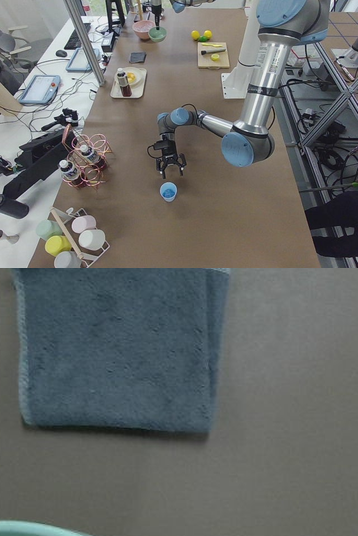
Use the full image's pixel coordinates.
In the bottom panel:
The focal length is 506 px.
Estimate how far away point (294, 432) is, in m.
0.328
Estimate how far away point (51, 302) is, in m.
0.320
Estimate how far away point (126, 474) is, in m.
0.329
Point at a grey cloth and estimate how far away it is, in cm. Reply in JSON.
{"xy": [118, 333], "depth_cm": 31.7}
